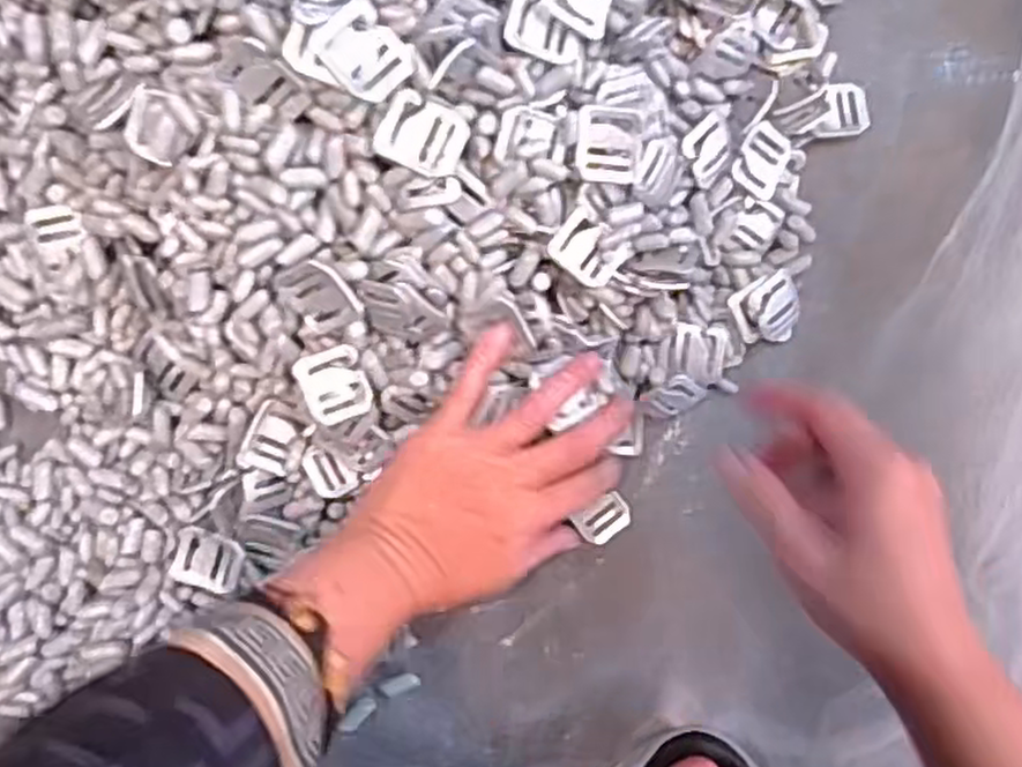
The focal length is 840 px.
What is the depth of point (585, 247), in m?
0.40
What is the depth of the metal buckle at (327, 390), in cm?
40.2
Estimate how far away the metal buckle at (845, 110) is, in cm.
46.3
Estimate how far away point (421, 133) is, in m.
0.36
